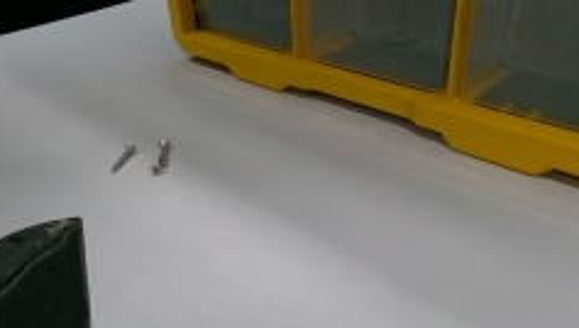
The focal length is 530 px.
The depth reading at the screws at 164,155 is thirteen inches.
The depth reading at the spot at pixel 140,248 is ten inches.
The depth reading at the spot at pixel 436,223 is ten inches.
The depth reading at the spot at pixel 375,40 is thirteen inches.
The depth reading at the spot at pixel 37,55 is twenty inches.
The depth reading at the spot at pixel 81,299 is three inches.
